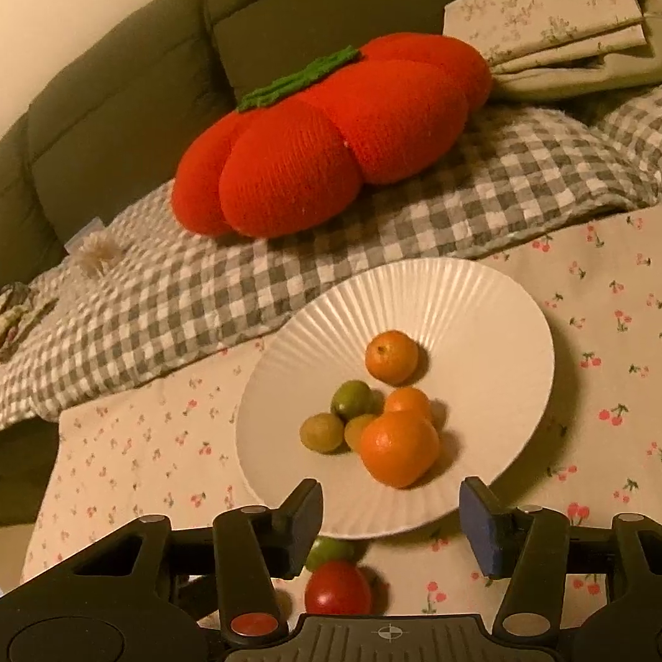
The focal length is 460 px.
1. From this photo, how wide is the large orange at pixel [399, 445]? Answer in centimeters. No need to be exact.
4 centimeters.
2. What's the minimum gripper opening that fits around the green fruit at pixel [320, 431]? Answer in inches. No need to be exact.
1 inch.
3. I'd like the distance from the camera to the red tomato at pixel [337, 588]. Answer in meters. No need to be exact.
0.22 meters.
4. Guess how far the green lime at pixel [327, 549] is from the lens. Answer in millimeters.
244 millimeters.
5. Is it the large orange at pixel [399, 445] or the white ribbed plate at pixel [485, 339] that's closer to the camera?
The large orange.
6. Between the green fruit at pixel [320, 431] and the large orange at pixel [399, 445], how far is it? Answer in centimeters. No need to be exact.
7 centimeters.
